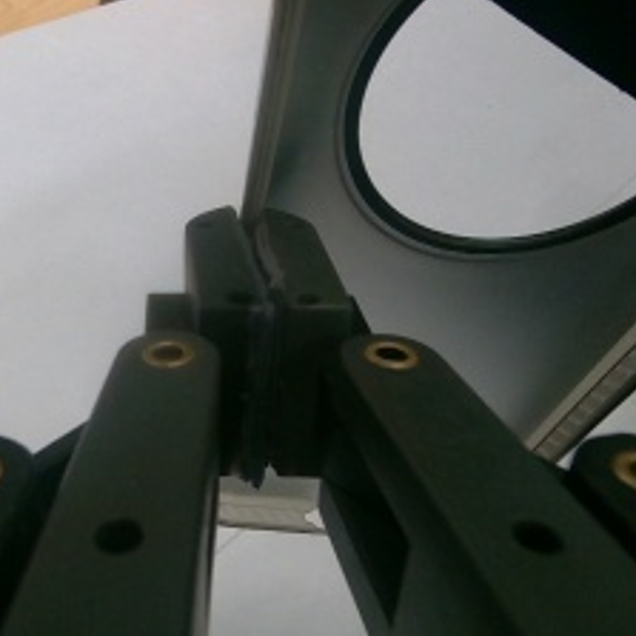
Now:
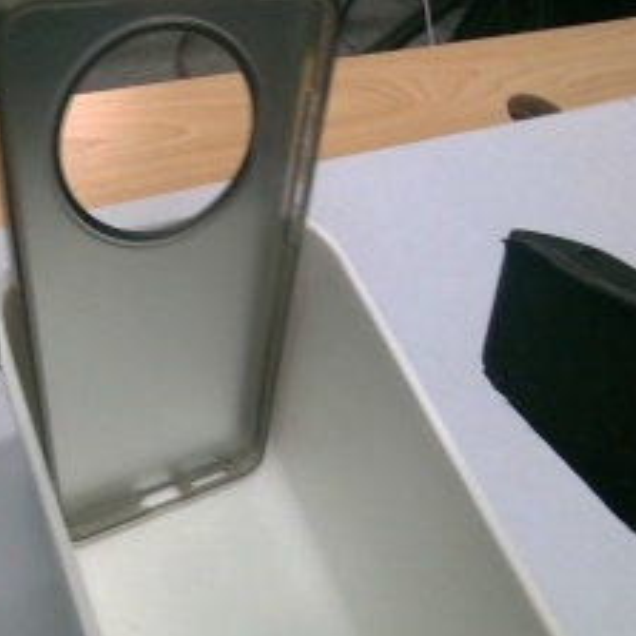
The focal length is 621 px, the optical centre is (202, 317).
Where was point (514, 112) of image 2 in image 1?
[104, 0]
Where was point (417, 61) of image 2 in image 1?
out of view
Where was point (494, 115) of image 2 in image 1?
[83, 7]
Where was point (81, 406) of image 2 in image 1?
out of view
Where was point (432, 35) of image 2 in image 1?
out of view
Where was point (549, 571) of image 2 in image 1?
[43, 416]
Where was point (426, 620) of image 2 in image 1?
out of view
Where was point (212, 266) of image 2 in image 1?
out of view
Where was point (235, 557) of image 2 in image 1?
out of view
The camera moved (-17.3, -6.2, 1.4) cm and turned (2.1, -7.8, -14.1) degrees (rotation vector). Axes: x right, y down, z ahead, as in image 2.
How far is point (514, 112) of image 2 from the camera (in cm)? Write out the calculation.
Match in image 1: (104, 0)
Lens distortion: small
With the camera's turn undone = (104, 0) rotated by (-2.1, 7.8, 14.1) degrees = (265, 25)
Parallax in x = 265 - 514 = -249 px
Pixels from centre = 265 - 202 = 63 px
Depth = (focal length · move right - pixels from centre · move ahead) / parallax = (621 · (-17.3) - 63 · 1.4) / (-249) = (-10743.3 - 88.2) / (-249) = -10831.5 / (-249) = 43.5 cm
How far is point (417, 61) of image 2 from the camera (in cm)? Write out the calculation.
Match in image 1: out of view, so can't triangulate
Depth by eye ≈ 44.2 cm
